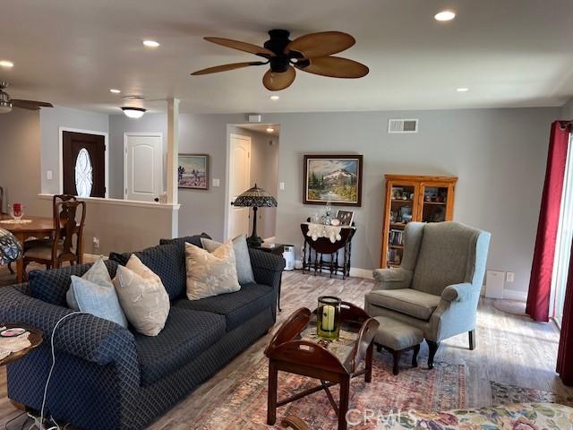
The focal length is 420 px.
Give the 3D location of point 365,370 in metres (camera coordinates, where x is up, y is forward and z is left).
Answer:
(-1.05, 2.79, -0.53)

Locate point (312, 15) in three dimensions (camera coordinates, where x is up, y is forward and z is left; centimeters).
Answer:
(116, 241, -15)

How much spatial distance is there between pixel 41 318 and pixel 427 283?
9.59 feet

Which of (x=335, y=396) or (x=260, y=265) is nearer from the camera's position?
(x=335, y=396)

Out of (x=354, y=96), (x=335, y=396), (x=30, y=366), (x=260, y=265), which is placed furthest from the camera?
(x=354, y=96)

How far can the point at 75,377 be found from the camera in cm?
206

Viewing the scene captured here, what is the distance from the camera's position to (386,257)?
17.9 feet

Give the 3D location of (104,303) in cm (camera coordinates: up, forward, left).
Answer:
(-48, 225, 99)

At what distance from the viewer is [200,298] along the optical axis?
3.09m

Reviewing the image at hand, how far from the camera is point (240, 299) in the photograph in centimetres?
311

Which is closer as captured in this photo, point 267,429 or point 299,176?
point 267,429

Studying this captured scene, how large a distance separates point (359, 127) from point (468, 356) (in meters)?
3.37

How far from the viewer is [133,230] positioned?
5859mm

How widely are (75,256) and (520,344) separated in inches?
185

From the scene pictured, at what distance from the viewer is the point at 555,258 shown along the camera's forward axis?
4305 millimetres

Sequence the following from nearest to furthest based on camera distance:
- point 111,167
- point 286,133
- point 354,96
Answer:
point 354,96 → point 286,133 → point 111,167

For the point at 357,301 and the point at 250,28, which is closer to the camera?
the point at 250,28

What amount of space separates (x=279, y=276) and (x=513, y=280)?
3.21 m

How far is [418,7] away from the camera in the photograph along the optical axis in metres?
2.25

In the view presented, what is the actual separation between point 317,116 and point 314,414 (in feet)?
14.4

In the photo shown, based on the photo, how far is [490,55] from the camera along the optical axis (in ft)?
9.93

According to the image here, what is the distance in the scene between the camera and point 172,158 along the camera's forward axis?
5.47 m

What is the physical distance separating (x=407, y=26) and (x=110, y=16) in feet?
5.97
